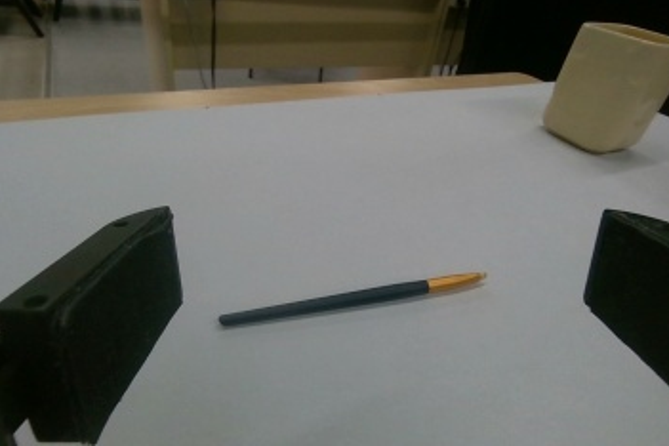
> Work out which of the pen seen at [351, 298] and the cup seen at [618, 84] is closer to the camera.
the pen
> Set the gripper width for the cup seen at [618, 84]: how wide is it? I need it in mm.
102 millimetres
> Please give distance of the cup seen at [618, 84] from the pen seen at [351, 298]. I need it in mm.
349 millimetres
